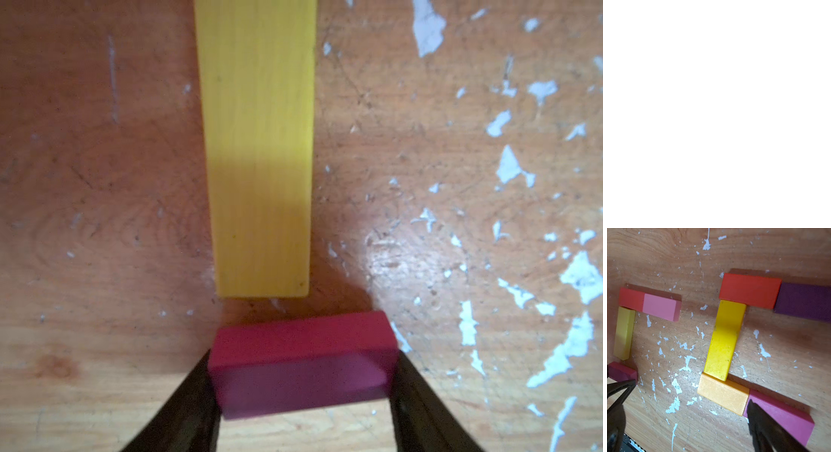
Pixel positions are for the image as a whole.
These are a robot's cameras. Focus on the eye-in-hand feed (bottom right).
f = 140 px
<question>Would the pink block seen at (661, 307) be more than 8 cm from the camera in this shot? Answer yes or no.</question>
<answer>Yes.</answer>
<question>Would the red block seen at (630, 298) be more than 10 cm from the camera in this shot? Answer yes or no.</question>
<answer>Yes.</answer>
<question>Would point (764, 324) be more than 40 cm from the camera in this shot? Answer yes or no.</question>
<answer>No.</answer>
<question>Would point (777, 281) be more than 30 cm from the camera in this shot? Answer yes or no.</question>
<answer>No.</answer>
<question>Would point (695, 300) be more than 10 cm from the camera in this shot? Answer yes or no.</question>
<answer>Yes.</answer>
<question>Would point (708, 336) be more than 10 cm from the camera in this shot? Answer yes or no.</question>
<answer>Yes.</answer>
